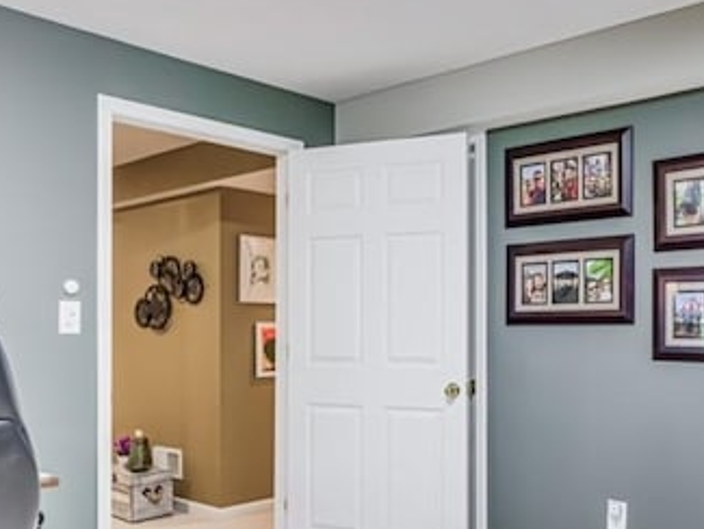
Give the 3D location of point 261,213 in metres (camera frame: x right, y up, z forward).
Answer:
(-0.60, 0.33, 5.57)

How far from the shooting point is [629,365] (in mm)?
3097

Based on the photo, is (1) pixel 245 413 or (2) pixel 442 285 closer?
(2) pixel 442 285

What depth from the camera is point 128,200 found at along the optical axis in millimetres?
5883

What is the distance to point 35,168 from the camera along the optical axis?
3161 millimetres

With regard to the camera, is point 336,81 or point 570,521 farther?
point 336,81

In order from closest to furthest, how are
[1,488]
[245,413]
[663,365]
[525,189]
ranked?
[1,488]
[663,365]
[525,189]
[245,413]

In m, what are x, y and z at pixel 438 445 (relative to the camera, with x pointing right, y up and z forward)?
(0.39, -0.80, 3.51)

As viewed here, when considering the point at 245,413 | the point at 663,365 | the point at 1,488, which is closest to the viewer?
the point at 1,488

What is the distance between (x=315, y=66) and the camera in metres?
3.67

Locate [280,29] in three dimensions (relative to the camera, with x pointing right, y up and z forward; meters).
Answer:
(-0.26, 0.90, 3.23)

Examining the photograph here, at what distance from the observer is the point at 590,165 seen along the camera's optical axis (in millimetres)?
3280

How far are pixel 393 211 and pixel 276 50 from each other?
847 millimetres

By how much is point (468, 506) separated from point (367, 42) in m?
2.07

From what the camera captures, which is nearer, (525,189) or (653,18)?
(653,18)

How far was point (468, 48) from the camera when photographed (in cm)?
341

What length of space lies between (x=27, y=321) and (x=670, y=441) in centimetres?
245

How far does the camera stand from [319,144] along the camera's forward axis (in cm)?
421

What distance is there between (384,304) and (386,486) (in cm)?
83

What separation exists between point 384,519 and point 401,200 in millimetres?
1452

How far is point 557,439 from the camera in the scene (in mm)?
3324

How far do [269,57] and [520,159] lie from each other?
1166 mm

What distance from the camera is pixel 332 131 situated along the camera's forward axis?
428cm
